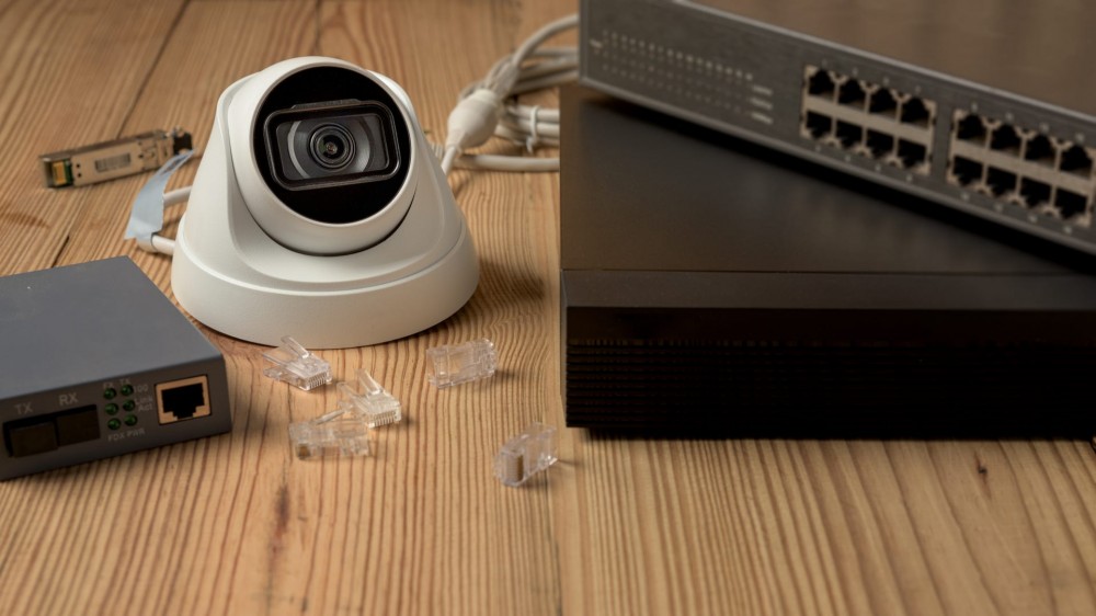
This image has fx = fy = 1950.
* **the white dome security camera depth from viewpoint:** 701 millimetres
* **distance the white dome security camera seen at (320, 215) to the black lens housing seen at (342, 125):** 34 millimetres
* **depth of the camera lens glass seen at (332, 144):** 702 millimetres
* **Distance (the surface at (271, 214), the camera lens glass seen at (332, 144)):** 34 millimetres
